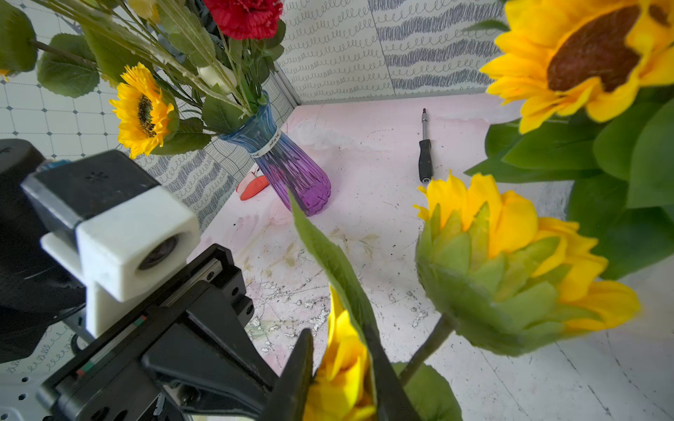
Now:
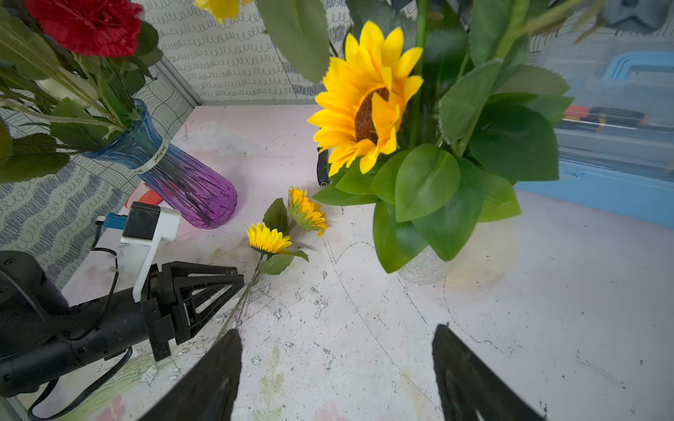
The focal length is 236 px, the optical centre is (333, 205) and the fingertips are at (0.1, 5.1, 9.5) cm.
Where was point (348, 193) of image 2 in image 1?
[523, 168]
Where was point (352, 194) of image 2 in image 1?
[532, 169]
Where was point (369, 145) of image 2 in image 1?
[600, 86]
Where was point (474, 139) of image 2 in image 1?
out of view
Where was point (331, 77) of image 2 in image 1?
[527, 6]
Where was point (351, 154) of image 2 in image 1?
[559, 103]
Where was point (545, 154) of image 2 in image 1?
out of view
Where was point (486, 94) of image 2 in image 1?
out of view
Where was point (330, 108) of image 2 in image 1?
[514, 51]
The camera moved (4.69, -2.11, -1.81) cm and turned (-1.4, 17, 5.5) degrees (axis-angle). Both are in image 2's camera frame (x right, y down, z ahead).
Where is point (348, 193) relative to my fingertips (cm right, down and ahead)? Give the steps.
In image 1: (523, 168)
Lens distortion: small
Without the rotation = (523, 168) rotated by (1.4, -17, -5.5) degrees = (424, 156)
Shift in x = 424 - 348 = 76 px
Pixels from centre = 424 - 333 = 91 px
Depth = (focal length * move right - pixels from centre * move ahead) / shift = (236 * 4.69 - 91 * (-1.81)) / 76 = (1106.84 - (-164.71)) / 76 = 1271.55 / 76 = 16.7 cm
Right of the camera = (x - centre x) * depth / focal length = (348 - 333) * 16.7 / 236 = 1.1 cm
Down from the camera = (y - centre y) * depth / focal length = (193 - 205) * 16.7 / 236 = -0.8 cm
Offset = (right, down, depth) - fingertips = (1.1, -0.8, 16.7) - (0.1, 5.1, 9.5) = (1.0, -5.9, 7.2) cm
Between the fingers? no
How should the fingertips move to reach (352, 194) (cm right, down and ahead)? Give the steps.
In image 1: (532, 169)
Lens distortion: small
Without the rotation = (532, 169) rotated by (1.4, -17, -5.5) degrees = (431, 157)
Shift in x = 431 - 352 = 79 px
Pixels from centre = 431 - 333 = 98 px
Depth = (focal length * move right - pixels from centre * move ahead) / shift = (236 * 4.69 - 98 * (-1.81)) / 79 = (1106.84 - (-177.38)) / 79 = 1284.22 / 79 = 16.3 cm
Right of the camera = (x - centre x) * depth / focal length = (352 - 333) * 16.3 / 236 = 1.3 cm
Down from the camera = (y - centre y) * depth / focal length = (194 - 205) * 16.3 / 236 = -0.8 cm
Offset = (right, down, depth) - fingertips = (1.3, -0.8, 16.3) - (0.1, 5.1, 9.5) = (1.2, -5.9, 6.8) cm
Between the fingers? no
